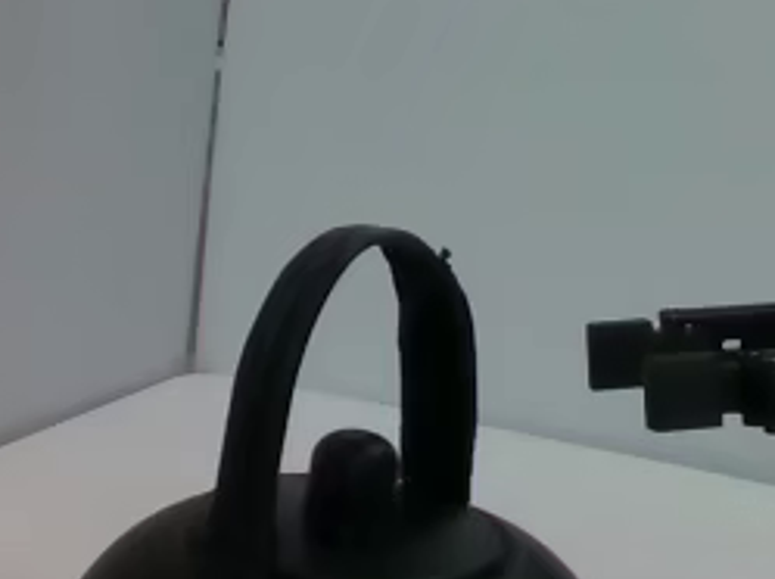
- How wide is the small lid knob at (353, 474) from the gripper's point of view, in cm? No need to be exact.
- Maybe 2 centimeters.
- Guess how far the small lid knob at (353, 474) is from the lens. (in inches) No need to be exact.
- I'd estimate 16 inches.
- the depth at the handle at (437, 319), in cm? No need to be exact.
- About 45 centimeters.
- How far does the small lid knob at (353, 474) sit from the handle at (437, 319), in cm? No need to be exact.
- approx 5 centimeters
